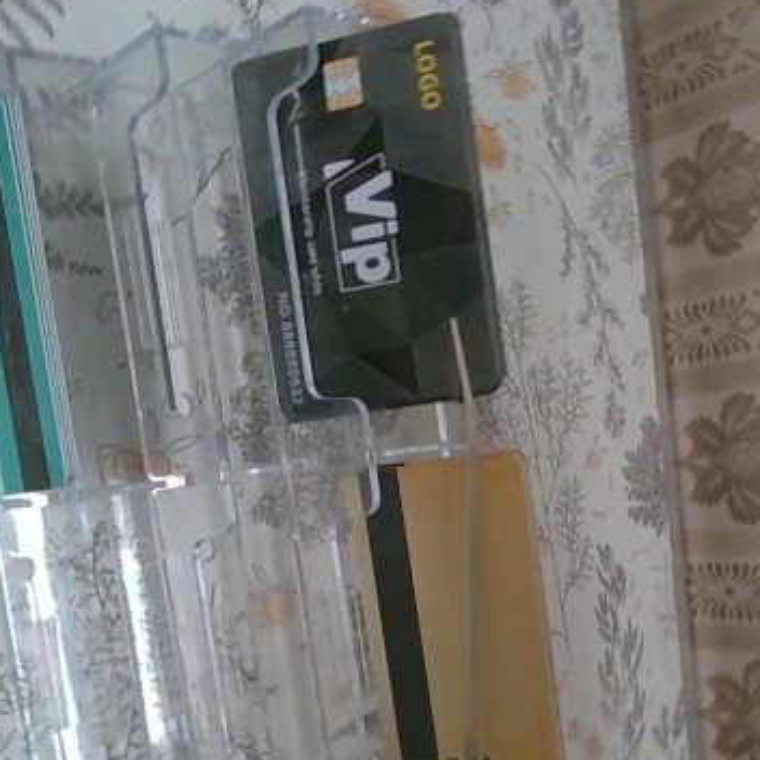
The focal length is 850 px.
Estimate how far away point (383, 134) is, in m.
0.194
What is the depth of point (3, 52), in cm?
22.9
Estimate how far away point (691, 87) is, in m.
0.446
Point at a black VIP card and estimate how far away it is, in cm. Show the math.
Position in the image: (361, 171)
Edges: (343, 37), (395, 407)
Span in the image = √((395 − 343)² + (407 − 37)²) = 374 px
True span ≈ 8.6 cm
Depth = focal length × true span / span in the image = 850 × 8.6 / 374 = 19.5 cm
